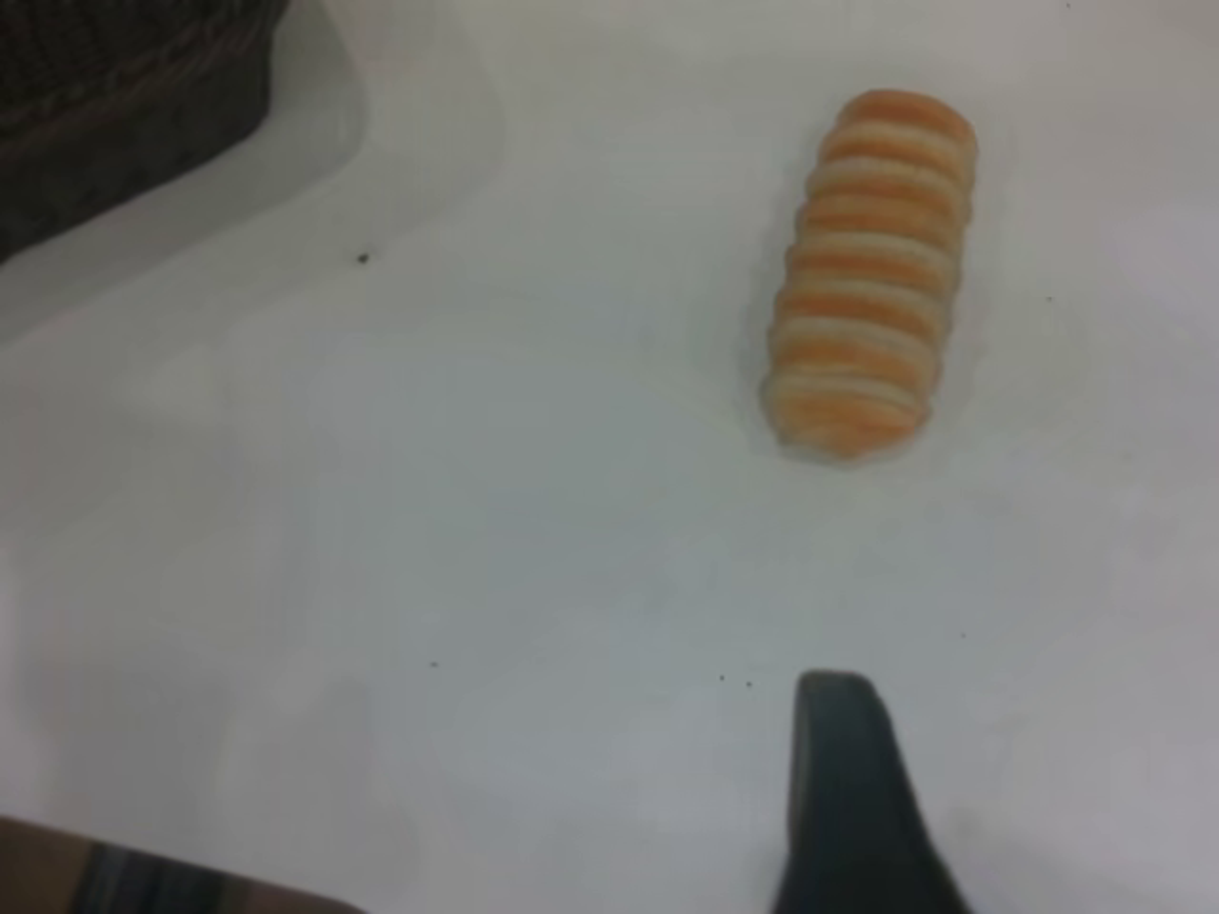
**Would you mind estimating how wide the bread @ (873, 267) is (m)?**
0.063 m

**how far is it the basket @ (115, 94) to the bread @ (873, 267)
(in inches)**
11.2 in

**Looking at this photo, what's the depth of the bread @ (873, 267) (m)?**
0.412 m

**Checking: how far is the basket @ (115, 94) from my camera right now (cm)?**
43.2 cm

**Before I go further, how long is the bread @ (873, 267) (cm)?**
14.0 cm

